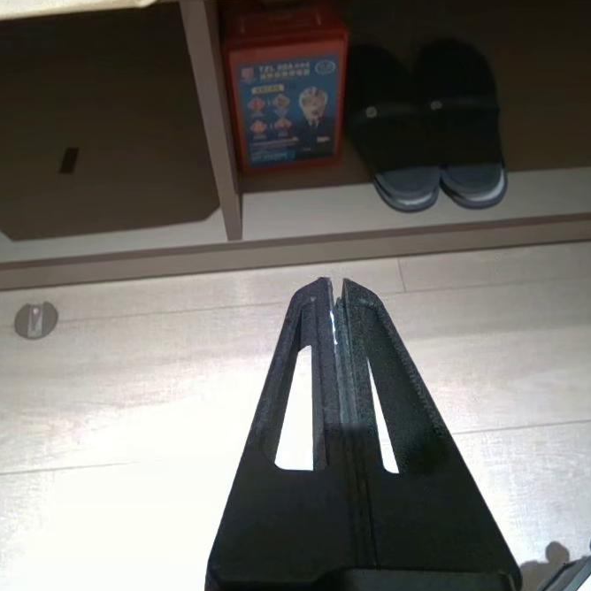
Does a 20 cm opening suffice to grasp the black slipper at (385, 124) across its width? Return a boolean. True
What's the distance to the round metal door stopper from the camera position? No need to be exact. 78 cm
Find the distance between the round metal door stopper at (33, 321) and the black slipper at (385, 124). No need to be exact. 54 cm
